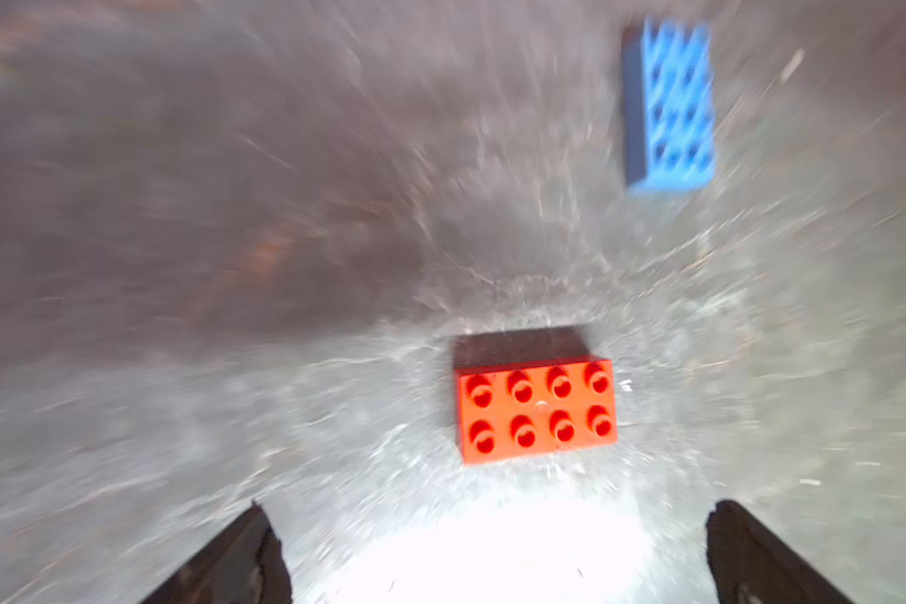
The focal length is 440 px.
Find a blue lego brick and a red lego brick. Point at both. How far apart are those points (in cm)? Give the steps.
Blue lego brick: pixel (669, 112), depth ≈ 19.5 cm
Red lego brick: pixel (528, 408), depth ≈ 17.5 cm
Difference across the image ≈ 13.2 cm
Depth difference = 19.5 − 17.5 = 2.0 cm
Total distance = √(difference across the image² + depth difference²) = √(13.2² + 2.0²) = 13.4 cm
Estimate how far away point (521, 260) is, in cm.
19.8
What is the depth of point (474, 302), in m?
0.193
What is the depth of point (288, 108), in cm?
17.9
